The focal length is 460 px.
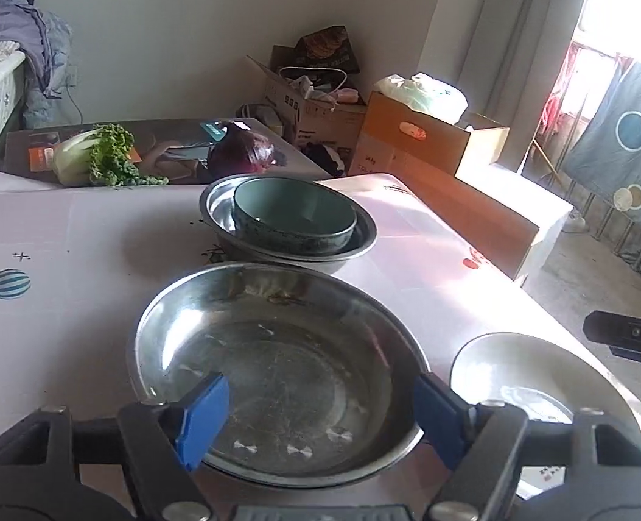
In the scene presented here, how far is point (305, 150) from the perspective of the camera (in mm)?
1697

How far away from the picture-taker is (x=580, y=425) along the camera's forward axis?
3.08 inches

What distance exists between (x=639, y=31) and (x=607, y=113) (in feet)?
1.717

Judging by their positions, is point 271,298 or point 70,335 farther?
point 271,298

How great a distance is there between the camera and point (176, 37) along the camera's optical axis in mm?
1611

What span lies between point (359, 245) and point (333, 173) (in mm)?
1234

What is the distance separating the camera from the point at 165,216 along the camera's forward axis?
1.498 feet

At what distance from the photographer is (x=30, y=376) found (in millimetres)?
250

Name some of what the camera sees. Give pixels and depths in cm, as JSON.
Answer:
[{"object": "tabletop", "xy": [73, 237], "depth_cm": 38.9}, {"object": "green bowl", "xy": [294, 216], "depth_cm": 43.5}]

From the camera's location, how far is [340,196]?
0.454 meters

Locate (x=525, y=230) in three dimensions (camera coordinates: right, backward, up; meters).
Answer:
(0.472, -0.970, 0.071)

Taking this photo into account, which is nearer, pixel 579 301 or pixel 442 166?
pixel 442 166

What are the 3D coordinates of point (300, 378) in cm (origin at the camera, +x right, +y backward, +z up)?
(-1.4, -30.9, -8.2)

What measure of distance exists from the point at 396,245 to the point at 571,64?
2419mm

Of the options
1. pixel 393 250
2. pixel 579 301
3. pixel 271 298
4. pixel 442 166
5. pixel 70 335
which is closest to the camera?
pixel 70 335

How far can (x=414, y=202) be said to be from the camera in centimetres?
65.4

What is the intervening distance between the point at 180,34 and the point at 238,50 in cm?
26.4

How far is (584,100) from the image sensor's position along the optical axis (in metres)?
2.177
